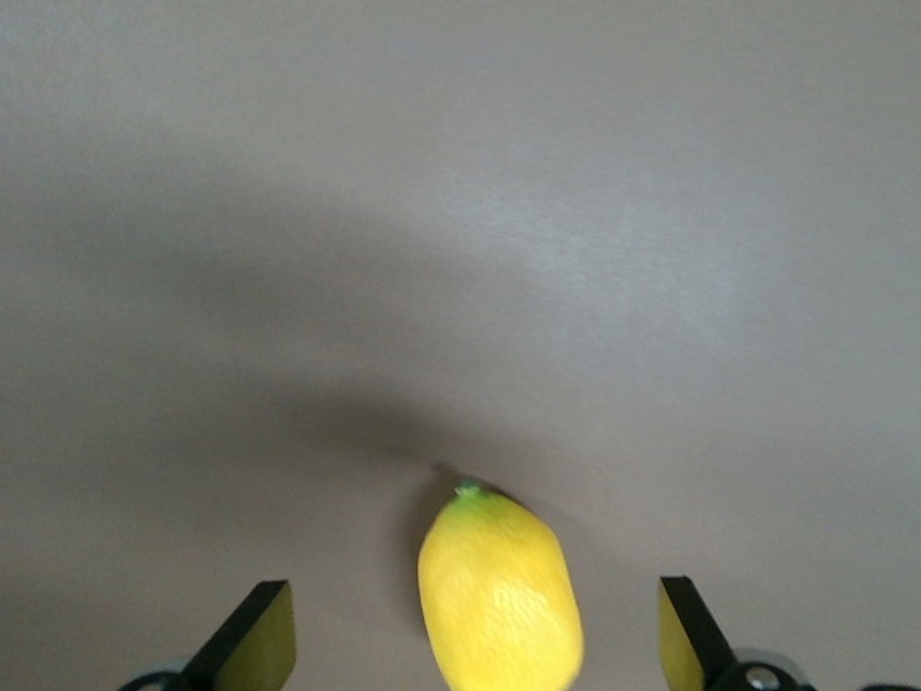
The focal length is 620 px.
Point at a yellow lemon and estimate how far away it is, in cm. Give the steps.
Location: (500, 603)
Edge pixels: (423, 618), (569, 580)
Apparent span = sqrt((569 - 423)^2 + (618 - 580)^2) = 151 px
Real span ≈ 5.5 cm
Depth = focal length * real span / apparent span = 620 * 5.5 / 151 = 22.6 cm
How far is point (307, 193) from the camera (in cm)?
23.6
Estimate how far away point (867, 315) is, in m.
0.262
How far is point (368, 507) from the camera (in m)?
0.259
